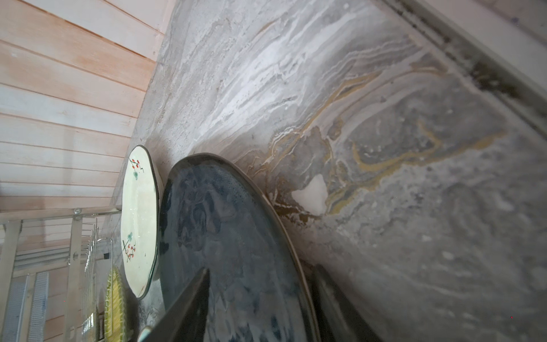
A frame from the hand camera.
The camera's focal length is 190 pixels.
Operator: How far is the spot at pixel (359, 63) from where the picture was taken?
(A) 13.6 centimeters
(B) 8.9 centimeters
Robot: (B)
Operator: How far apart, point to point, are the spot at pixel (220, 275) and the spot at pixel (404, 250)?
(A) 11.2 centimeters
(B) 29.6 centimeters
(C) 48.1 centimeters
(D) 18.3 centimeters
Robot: (A)
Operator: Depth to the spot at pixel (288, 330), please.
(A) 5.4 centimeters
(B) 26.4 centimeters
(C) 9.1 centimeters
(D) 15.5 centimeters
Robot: (C)
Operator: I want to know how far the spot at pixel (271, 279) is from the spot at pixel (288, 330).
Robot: 2.2 centimeters.
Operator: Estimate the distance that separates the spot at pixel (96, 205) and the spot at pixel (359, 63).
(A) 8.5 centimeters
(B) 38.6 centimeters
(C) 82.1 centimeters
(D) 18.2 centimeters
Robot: (C)
